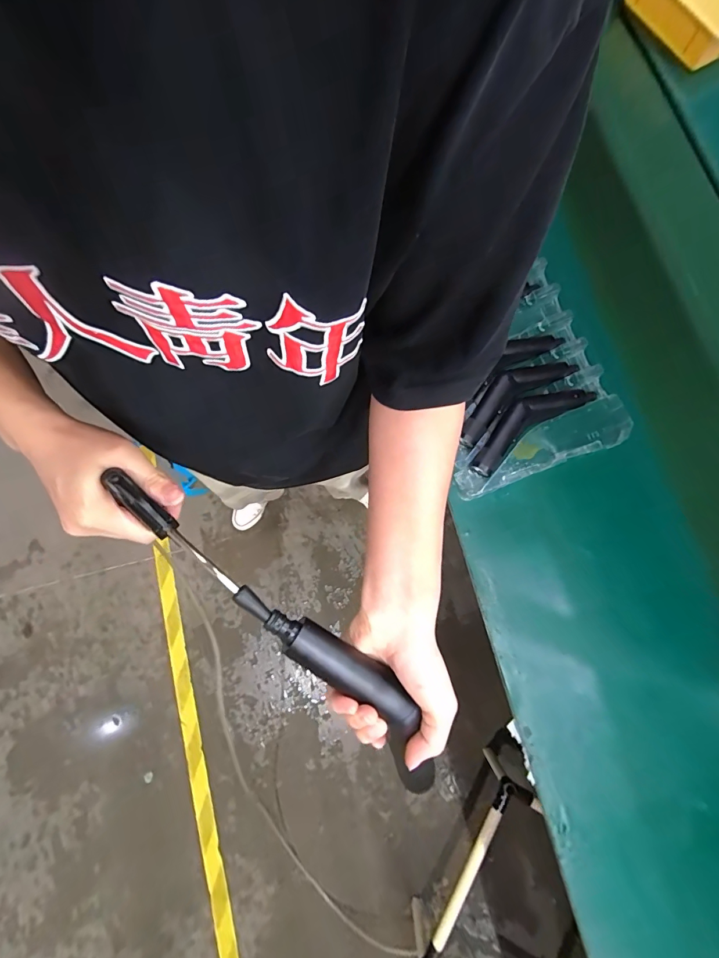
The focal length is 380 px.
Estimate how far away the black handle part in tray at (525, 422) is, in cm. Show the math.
Edges: (470, 469), (578, 389)
Real size ≈ 21.7 cm
Apparent size = √((578 - 470)² + (469 - 389)²) = 134 px
Distance from the camera = focal length · real size / apparent size = 380 · 21.7 / 134 = 61.5 cm
